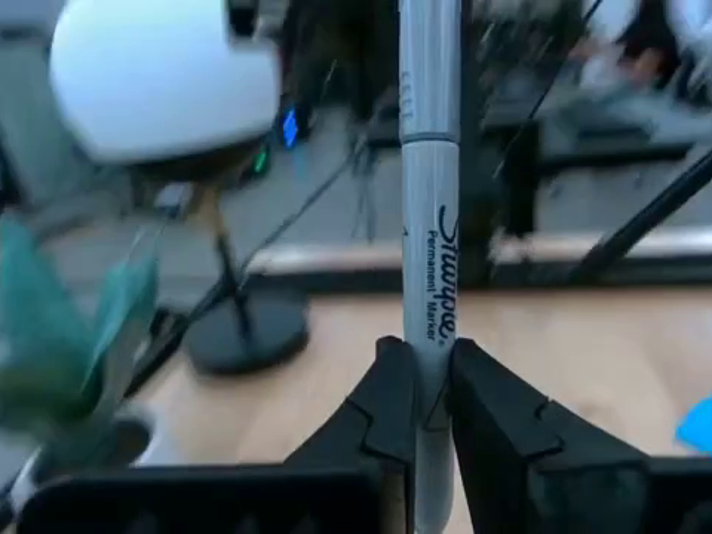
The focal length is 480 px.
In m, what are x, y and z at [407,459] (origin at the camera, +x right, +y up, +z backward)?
(0.006, -0.024, -0.059)

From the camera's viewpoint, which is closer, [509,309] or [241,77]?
[241,77]

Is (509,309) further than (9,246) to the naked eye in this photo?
Yes

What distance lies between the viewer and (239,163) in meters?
0.48

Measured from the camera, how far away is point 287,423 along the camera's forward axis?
46.1 cm

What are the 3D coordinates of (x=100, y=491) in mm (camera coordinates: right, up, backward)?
(-19, -16, -36)

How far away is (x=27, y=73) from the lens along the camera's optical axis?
16.937 ft

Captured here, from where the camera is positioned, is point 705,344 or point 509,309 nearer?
point 705,344

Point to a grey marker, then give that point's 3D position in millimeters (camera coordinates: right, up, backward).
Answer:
(426, 223), at (14, 9, -95)

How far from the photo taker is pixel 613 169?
0.98m

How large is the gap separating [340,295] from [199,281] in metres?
2.52

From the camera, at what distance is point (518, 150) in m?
0.98

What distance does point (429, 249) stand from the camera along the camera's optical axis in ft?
0.31

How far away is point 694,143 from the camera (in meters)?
0.91

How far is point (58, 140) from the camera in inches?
215.42

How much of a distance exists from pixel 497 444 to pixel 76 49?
18.55 inches

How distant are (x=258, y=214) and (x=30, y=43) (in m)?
3.39

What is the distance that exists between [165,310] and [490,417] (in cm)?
64.6
